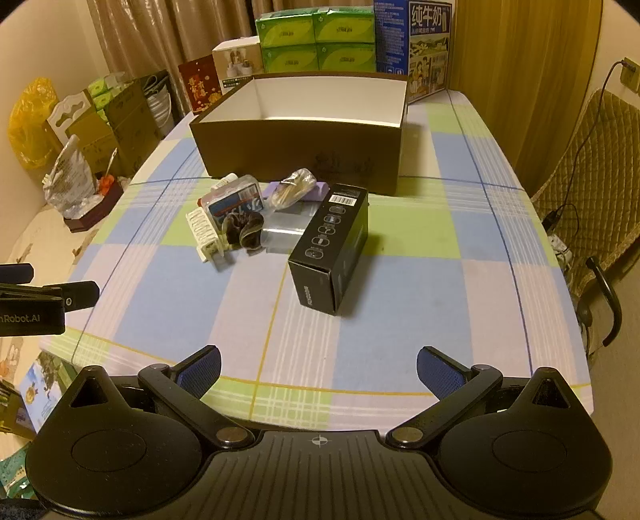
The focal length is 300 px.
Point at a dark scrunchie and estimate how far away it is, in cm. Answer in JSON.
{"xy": [244, 230], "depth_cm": 37.4}
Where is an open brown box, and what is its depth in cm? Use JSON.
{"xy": [296, 147], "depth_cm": 41.3}
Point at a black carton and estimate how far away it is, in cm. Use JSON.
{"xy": [331, 248], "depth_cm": 28.1}
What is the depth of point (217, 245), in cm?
35.8
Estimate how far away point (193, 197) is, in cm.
49.0
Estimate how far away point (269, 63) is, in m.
0.58
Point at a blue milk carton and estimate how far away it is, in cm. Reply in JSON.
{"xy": [414, 43], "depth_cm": 49.5}
